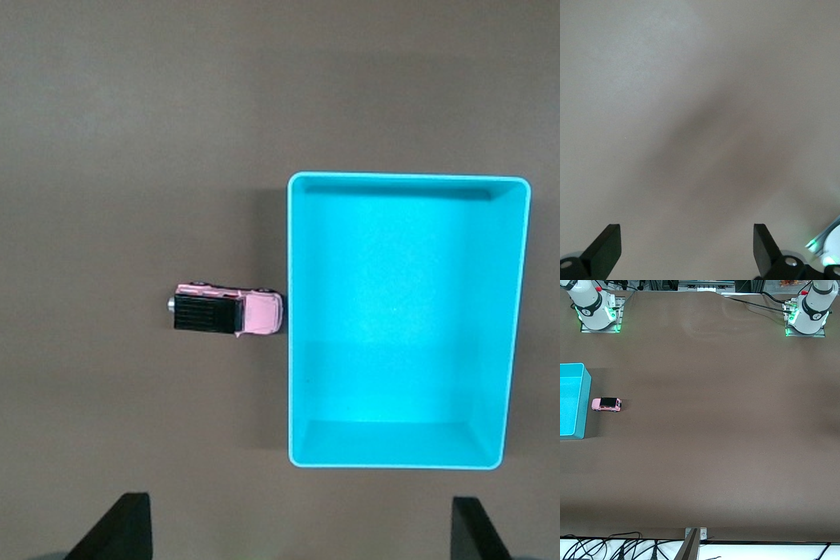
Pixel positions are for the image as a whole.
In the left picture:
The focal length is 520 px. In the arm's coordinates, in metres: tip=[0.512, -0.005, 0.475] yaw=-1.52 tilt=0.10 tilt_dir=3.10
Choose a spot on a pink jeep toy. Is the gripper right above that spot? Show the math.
Pink jeep toy: pixel (226, 310)
Where the gripper would land: (329, 287)
Gap right in the picture ≈ -0.118 m
Gap up in the picture ≈ -0.018 m
Picture right, in the arm's axes = (cos(yaw), sin(yaw)) = (cos(-1.52), sin(-1.52)) = (0.051, -0.999)
Picture up, in the arm's axes = (-sin(yaw), cos(yaw)) = (0.999, 0.051)
Move = gap right · picture right + gap up · picture up = -0.118 · (0.051, -0.999) + (-0.018) · (0.999, 0.051) = (-0.024, 0.117) m
Target = tip + move = (0.512, -0.005) + (-0.024, 0.117) = (0.488, 0.112) m
Distance to move = √((-0.024)² + 0.117²) = 0.119 m
Lined up (within 0.02 m)? 0.119 ≥ 0.02, so no
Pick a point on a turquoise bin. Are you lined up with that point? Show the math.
Turquoise bin: pixel (406, 180)
Where the gripper would land: (329, 287)
Gap right in the picture ≈ 0.080 m
Gap up in the picture ≈ 0.121 m
Picture right, in the arm's axes = (cos(yaw), sin(yaw)) = (cos(-1.52), sin(-1.52)) = (0.051, -0.999)
Picture up, in the arm's axes = (-sin(yaw), cos(yaw)) = (0.999, 0.051)
Move = gap right · picture right + gap up · picture up = 0.080 · (0.051, -0.999) + 0.121 · (0.999, 0.051) = (0.125, -0.074) m
Target = tip + move = (0.512, -0.005) + (0.125, -0.074) = (0.637, -0.079) m
Distance to move = √(0.125² + (-0.074)²) = 0.145 m
Lined up (within 0.02 m)? 0.145 ≥ 0.02, so no
